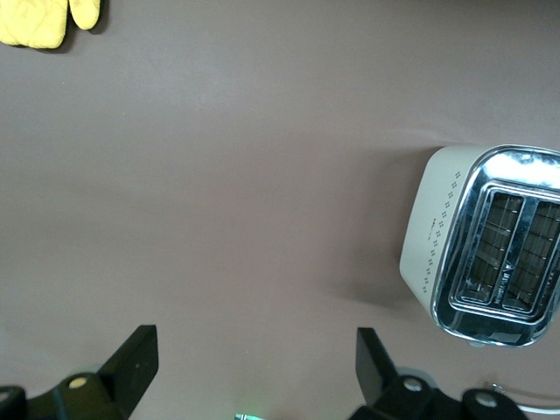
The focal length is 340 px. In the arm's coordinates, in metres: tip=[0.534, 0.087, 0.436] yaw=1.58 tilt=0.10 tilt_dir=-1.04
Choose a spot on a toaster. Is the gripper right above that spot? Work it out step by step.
Toaster: at (481, 266)
Where the gripper would land: (294, 205)
Gap right in the picture: about 0.248 m
Gap up in the picture: about -0.058 m
Picture right, in the arm's axes = (cos(yaw), sin(yaw)) = (cos(1.58), sin(1.58)) = (-0.009, 1.000)
Picture up, in the arm's axes = (-sin(yaw), cos(yaw)) = (-1.000, -0.009)
Move = gap right * picture right + gap up * picture up = 0.248 * (-0.009, 1.000) + (-0.058) * (-1.000, -0.009) = (0.056, 0.249) m
Goal = tip + move = (0.534, 0.087) + (0.056, 0.249) = (0.590, 0.336) m
Distance to move = sqrt(0.056^2 + 0.249^2) = 0.255 m
Lined up (within 0.02 m)? 0.255 >= 0.02, so no
